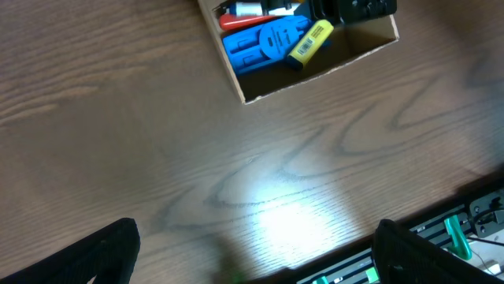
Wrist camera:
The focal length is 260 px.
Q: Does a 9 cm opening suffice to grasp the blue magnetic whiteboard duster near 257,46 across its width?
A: Yes.
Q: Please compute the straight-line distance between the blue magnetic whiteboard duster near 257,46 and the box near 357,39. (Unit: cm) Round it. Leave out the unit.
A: 14
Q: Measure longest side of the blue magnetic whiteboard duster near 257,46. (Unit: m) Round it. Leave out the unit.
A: 0.12
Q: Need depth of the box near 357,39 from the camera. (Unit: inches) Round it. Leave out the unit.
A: 14
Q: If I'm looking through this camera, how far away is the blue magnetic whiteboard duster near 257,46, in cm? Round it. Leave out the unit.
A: 34
